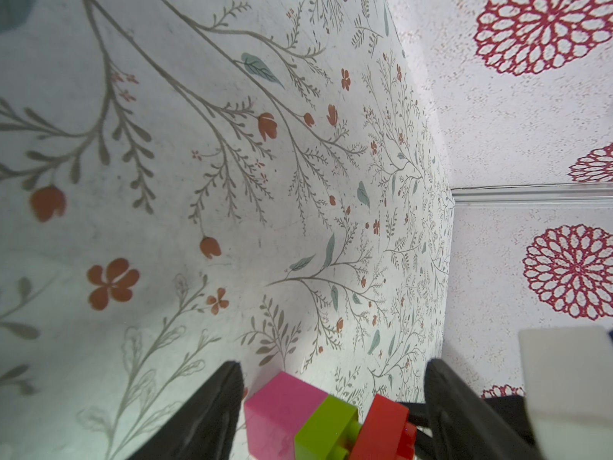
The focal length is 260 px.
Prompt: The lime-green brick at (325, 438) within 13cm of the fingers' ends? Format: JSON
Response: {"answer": true}

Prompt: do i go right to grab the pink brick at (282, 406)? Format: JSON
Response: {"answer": false}

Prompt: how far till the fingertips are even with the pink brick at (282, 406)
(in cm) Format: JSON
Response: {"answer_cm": 2.2}

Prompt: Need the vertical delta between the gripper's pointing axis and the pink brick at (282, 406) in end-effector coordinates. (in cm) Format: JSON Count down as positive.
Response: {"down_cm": 5.7}

